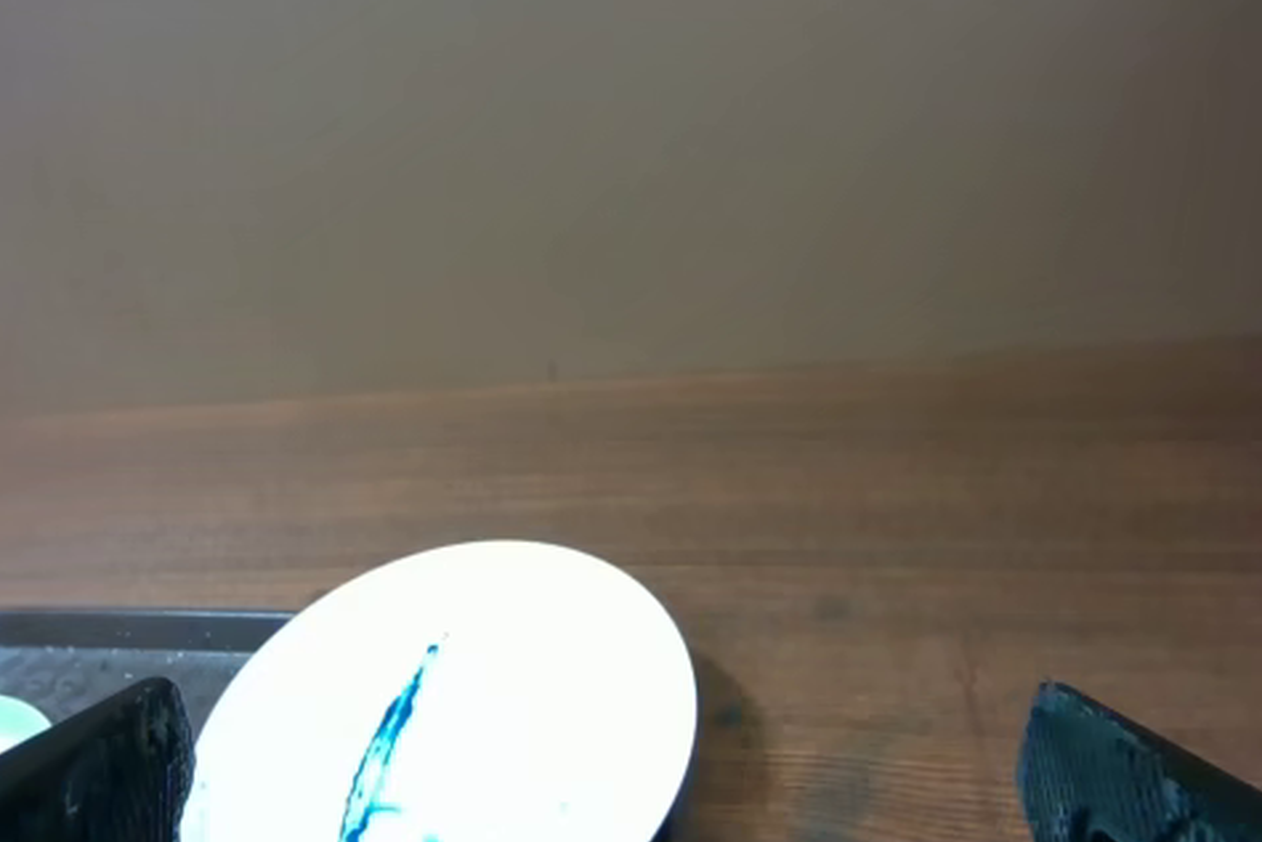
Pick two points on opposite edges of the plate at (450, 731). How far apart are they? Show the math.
True size ≈ 18.3 cm
Edge pixels: (213, 714), (694, 714)
Size in pixels = 694 - 213 = 481 px
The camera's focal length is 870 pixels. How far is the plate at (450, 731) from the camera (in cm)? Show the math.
Depth = focal length · true size / size in pixels = 870 · 18.3 / 481 = 33.1 cm
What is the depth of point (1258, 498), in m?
0.414
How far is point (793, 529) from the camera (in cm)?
44.4
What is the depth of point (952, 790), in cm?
29.3
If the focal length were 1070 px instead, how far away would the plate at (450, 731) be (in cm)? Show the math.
Depth = focal length · true size / size in pixels = 1070 · 18.3 / 481 = 40.7 cm
